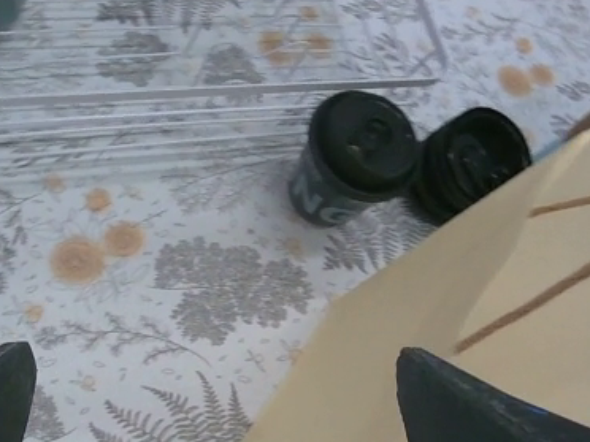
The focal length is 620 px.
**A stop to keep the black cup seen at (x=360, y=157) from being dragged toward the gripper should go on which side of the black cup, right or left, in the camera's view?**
Left.

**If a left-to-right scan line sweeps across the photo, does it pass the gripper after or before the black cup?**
Before.

